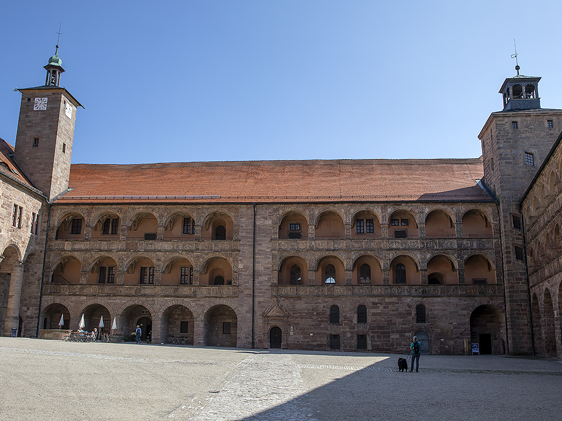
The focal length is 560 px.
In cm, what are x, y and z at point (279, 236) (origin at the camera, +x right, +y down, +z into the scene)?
(-11, 169, 3665)

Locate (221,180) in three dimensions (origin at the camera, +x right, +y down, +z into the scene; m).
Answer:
(-4.25, -2.13, 39.91)

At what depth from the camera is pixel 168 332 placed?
3639 cm

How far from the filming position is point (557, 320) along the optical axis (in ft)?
82.0

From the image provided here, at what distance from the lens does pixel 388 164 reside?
41.4 m

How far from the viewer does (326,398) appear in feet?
39.4

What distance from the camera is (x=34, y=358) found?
17.4 metres

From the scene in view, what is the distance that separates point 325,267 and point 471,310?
942 cm

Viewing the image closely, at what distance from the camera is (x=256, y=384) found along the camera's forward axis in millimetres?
14240

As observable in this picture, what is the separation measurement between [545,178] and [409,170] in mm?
13863

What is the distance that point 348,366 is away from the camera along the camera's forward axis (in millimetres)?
20246

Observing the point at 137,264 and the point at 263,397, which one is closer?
the point at 263,397

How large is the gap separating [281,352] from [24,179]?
21003mm

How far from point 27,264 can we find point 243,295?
14084 millimetres

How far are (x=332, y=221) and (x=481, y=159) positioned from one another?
13.5 meters

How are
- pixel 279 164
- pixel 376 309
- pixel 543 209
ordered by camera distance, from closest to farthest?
pixel 543 209
pixel 376 309
pixel 279 164

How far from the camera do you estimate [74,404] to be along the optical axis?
391 inches

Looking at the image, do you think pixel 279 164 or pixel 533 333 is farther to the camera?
pixel 279 164

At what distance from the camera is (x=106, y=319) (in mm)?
37505

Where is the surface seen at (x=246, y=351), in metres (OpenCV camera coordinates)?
(-1.74, 7.11, 28.11)

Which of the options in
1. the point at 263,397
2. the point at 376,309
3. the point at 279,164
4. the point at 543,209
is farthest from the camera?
the point at 279,164

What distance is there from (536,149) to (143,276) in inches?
1046

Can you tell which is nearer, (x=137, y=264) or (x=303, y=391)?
(x=303, y=391)
